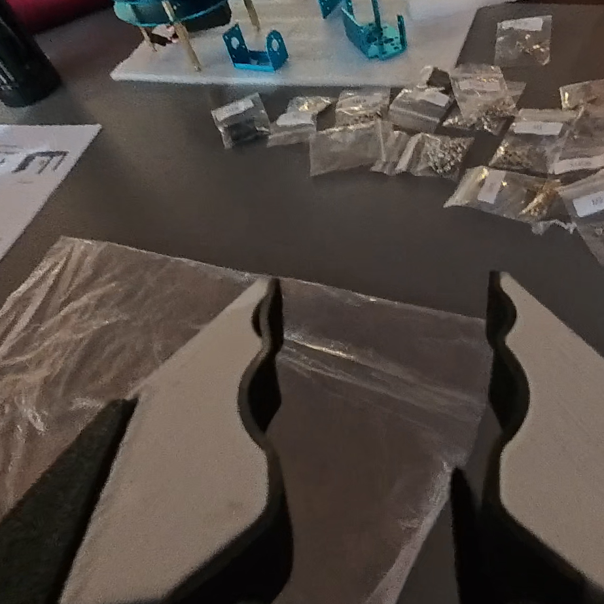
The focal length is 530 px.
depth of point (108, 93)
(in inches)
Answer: From where the picture was taken, point (108, 93) is about 20.5 in away.
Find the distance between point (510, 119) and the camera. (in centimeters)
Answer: The camera is separated from point (510, 119) by 34.7 cm.
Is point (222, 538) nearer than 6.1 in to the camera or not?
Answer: yes
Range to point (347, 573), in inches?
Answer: From where the picture was taken, point (347, 573) is about 8.3 in away.
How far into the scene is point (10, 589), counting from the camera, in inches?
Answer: The camera sees point (10, 589) at a depth of 2.7 in.
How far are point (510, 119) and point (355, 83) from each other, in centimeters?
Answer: As the crow flies, point (510, 119) to point (355, 83) is 13.1 cm.
